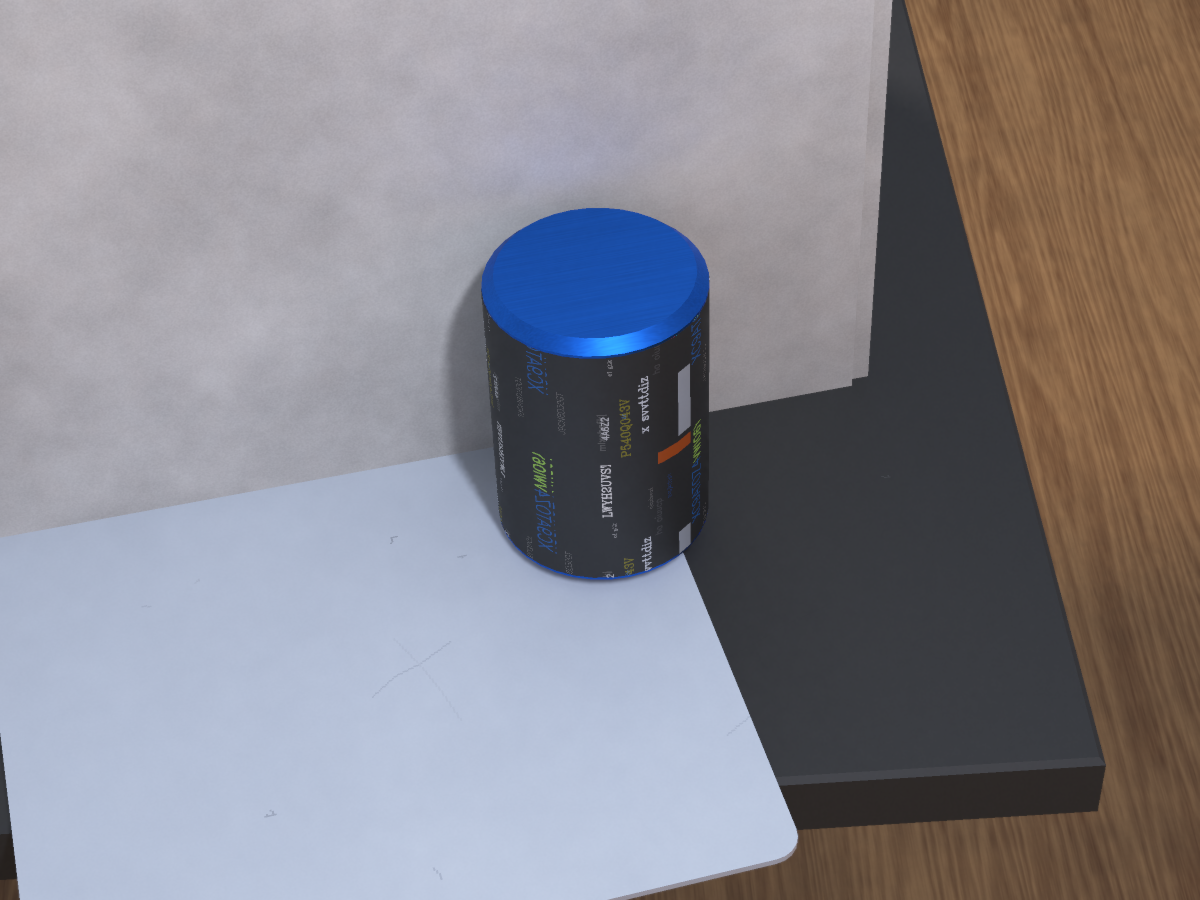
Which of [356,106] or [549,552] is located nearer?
[356,106]

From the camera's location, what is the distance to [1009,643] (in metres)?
0.82

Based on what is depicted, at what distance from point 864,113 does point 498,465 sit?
0.17m

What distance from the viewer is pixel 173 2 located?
0.74 m

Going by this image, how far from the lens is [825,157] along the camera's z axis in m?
0.84

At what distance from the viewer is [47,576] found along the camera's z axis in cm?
85.1

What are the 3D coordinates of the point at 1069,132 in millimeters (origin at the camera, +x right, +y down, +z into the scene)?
(466, -315, 2433)

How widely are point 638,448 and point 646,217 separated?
7.7cm

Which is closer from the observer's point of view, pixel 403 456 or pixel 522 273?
pixel 522 273

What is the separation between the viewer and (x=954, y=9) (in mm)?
2594

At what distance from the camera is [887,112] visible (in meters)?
1.04

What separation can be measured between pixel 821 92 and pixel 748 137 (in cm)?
2.9

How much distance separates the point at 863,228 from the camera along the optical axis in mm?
868

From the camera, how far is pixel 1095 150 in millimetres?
2410

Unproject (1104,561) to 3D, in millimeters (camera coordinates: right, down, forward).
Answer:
(414, 91, 2010)

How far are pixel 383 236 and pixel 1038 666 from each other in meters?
0.26

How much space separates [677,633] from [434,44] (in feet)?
0.69

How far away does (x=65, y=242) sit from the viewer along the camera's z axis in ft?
2.58

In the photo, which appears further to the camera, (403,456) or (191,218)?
(403,456)

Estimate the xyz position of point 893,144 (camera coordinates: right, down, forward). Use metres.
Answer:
(0.122, -0.127, 1.021)

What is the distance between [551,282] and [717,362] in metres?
0.12
